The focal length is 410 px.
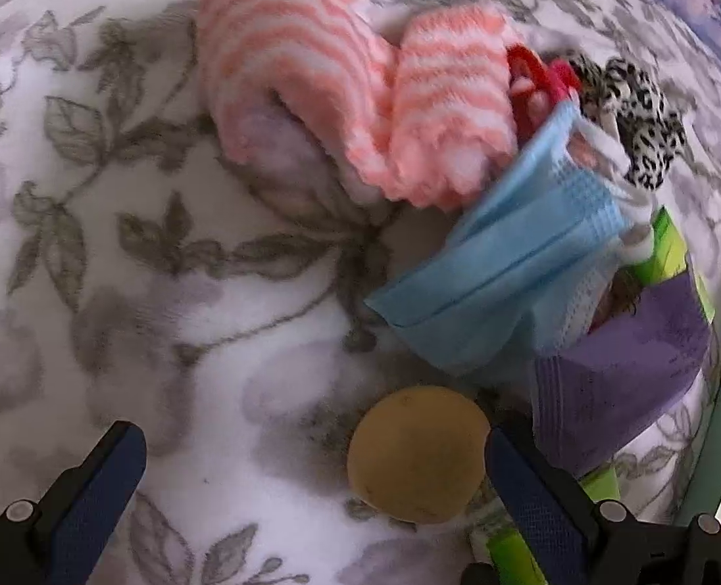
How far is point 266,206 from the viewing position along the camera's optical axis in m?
0.140

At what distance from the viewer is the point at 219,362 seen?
0.426 feet

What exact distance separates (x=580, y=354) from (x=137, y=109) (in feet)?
0.611

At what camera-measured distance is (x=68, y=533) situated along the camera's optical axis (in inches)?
2.12

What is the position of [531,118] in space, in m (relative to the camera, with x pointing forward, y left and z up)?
(0.120, -0.059, 0.059)

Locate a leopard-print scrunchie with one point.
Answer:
[637,122]

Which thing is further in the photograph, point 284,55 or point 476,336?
point 476,336

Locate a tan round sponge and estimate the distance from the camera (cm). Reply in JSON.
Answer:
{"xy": [417, 454], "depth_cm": 12.2}

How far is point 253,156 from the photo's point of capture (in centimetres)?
14.2

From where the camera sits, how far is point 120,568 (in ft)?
0.364

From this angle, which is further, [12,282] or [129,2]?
[129,2]

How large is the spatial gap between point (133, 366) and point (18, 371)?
0.056 meters

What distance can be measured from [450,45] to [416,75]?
24 mm

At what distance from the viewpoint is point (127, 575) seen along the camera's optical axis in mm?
111

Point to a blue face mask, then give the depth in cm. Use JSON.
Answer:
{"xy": [506, 267], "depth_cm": 10.1}

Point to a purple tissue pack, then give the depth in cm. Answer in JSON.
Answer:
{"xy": [618, 378], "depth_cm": 10.6}

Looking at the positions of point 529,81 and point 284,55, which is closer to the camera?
point 284,55

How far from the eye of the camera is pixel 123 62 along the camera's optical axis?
0.460 ft

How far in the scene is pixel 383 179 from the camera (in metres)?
0.117

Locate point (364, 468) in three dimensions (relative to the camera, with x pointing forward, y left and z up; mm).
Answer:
(120, -2, -56)

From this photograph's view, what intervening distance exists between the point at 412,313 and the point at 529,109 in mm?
82
